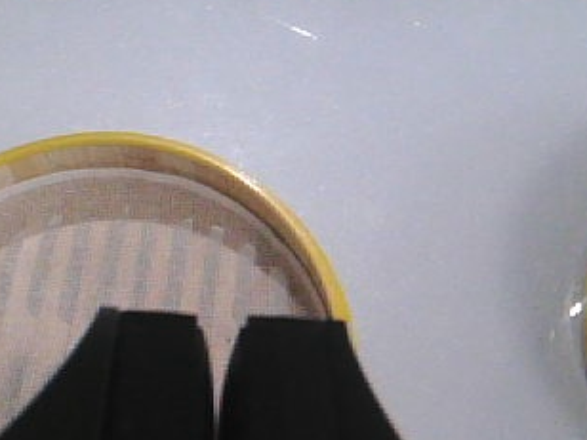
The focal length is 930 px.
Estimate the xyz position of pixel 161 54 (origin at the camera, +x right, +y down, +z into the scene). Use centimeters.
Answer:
(-7.5, -9.4, 52.0)

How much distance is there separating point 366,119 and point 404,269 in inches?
3.51

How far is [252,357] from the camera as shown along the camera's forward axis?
106 mm

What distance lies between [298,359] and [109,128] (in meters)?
0.408

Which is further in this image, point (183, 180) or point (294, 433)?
point (183, 180)

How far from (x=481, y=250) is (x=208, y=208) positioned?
0.133 metres

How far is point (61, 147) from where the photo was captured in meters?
0.419

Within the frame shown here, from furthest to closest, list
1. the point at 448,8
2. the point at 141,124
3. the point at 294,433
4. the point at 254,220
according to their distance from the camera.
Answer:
the point at 448,8 > the point at 141,124 > the point at 254,220 > the point at 294,433

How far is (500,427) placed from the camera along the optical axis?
1.365 feet

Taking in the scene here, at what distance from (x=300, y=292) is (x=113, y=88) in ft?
0.570

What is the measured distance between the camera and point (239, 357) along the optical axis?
0.350 ft

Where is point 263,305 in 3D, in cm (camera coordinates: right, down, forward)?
(-1.3, 3.8, 42.0)

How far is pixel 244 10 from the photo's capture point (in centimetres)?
53.5

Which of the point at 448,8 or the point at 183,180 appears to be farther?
the point at 448,8

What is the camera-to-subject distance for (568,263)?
0.454m

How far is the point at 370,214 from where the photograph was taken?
0.469 metres

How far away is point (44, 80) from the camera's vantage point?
511 millimetres

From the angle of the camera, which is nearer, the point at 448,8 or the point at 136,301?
the point at 136,301

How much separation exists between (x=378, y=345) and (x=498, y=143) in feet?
0.422

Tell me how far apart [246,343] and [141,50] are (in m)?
0.435

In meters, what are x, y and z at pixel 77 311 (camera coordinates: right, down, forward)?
(-0.098, 0.042, 0.420)

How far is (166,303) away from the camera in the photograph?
426mm

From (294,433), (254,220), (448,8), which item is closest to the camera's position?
(294,433)
